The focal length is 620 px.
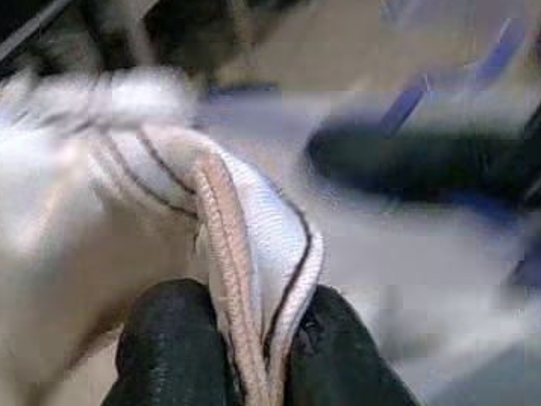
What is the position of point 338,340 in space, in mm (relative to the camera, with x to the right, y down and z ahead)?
(7, 15, 68)

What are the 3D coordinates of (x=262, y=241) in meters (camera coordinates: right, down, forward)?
(-0.001, 0.005, 0.079)

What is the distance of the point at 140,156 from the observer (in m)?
0.097

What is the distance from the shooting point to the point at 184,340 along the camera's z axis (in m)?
0.066

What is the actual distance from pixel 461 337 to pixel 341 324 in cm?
29.9

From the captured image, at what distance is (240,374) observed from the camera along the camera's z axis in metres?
0.068

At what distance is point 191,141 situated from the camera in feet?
0.303

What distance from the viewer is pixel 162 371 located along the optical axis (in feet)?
0.203

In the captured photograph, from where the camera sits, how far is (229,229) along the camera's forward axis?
77 mm

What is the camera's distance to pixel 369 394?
0.062m

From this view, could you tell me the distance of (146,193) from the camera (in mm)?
95

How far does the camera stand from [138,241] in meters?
0.099

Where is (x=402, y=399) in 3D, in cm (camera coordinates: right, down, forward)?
(1.3, 2.0, 6.3)
